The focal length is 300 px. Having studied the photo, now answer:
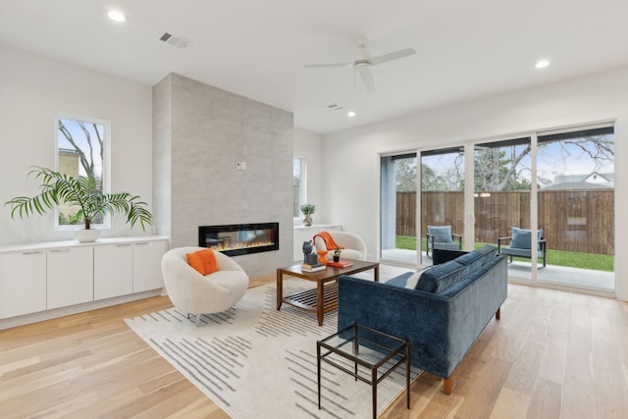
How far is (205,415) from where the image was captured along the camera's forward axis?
5.79 feet

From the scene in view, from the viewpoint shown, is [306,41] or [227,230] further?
[227,230]

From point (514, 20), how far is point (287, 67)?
2.51m

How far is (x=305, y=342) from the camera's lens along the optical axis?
2.66m

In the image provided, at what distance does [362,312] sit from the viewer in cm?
224

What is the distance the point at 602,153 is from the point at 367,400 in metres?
4.71

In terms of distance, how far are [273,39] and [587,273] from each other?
17.4 ft

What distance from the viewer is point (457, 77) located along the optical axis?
416 cm

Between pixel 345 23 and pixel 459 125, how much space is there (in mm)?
3253

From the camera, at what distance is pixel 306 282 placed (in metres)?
4.66

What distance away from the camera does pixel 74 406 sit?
1.86 meters

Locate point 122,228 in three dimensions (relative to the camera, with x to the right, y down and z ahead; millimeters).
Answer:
(-2721, 264, 4219)

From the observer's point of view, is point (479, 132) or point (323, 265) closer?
point (323, 265)

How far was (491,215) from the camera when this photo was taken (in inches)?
197

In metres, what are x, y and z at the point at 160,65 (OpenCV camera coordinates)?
(-1.96, -1.84, 3.79)

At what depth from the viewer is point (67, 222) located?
3854 mm

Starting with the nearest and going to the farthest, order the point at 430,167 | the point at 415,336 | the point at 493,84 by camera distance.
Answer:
the point at 415,336 → the point at 493,84 → the point at 430,167

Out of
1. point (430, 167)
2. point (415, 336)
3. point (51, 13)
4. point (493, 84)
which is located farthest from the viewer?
point (430, 167)

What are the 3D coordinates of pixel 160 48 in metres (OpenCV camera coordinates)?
(-1.76, -1.84, 3.41)

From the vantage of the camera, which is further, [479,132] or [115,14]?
[479,132]

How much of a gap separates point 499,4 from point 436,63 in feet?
3.62

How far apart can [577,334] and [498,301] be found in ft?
2.61

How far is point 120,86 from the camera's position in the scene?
4184 millimetres
